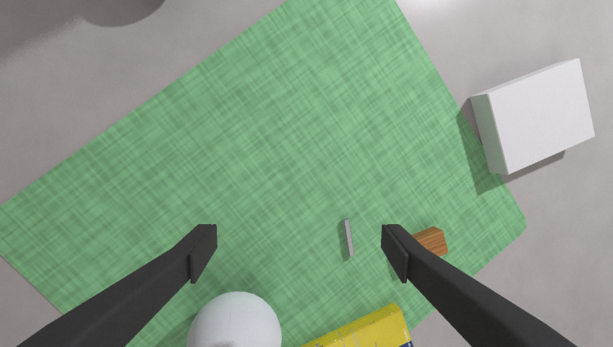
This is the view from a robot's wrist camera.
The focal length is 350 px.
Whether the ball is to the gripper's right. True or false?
false
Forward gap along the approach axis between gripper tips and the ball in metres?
About 0.054 meters, forward only.
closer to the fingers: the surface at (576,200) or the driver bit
the driver bit
